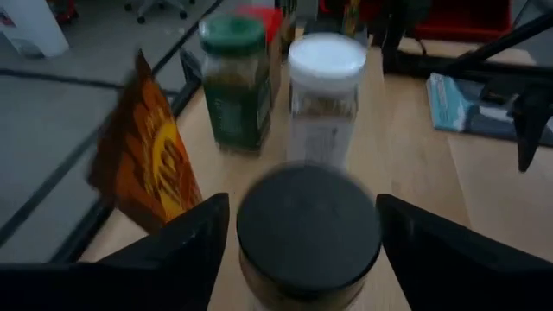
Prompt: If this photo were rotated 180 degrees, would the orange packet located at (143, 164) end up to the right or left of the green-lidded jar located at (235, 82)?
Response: Right

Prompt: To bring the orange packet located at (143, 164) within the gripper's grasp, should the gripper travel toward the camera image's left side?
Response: Yes

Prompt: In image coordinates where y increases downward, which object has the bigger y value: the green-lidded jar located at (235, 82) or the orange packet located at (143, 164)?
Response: The orange packet

